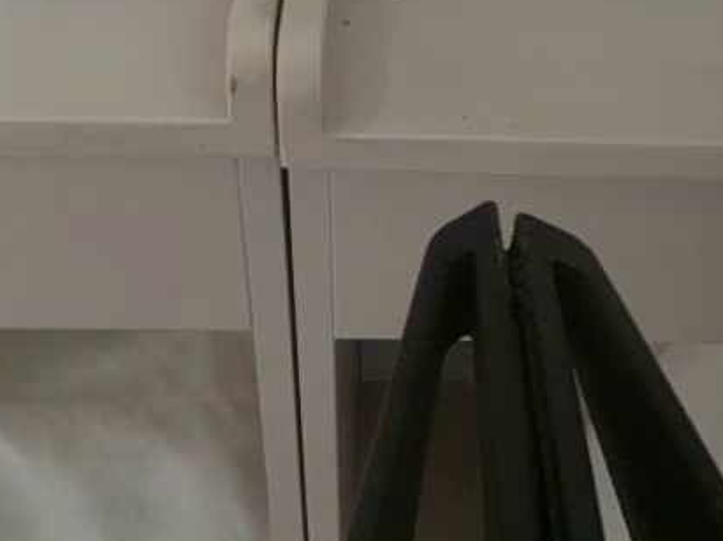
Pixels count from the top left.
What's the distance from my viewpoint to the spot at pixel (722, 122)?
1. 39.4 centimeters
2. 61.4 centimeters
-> 1
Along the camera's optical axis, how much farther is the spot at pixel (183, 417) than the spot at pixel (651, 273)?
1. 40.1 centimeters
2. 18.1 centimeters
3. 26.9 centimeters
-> 3
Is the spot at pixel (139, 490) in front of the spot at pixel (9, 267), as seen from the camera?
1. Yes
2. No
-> 2
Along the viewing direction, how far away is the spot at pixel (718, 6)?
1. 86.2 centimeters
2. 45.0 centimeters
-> 2
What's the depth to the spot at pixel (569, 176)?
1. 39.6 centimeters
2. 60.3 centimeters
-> 1
